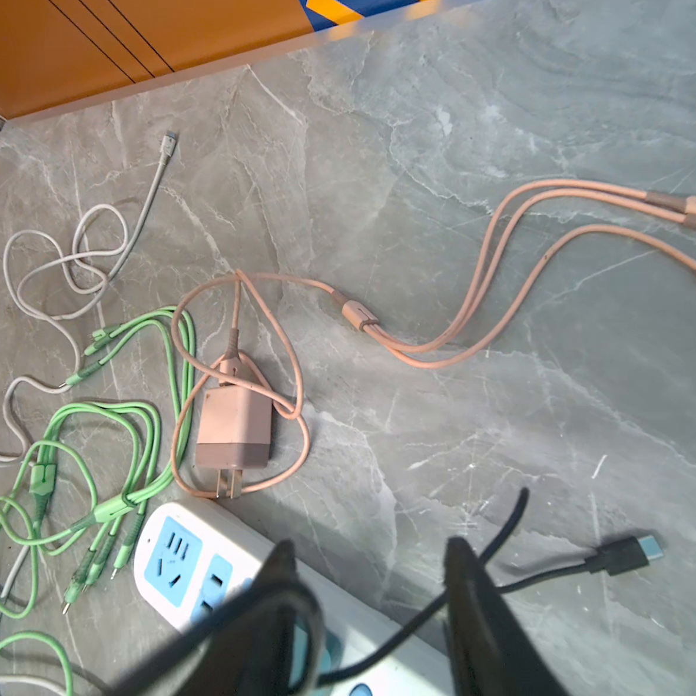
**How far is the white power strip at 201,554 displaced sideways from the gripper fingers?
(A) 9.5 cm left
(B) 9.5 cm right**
A

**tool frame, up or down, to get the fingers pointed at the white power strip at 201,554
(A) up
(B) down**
B

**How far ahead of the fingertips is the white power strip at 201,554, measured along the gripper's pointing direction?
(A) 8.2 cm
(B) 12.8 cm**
A

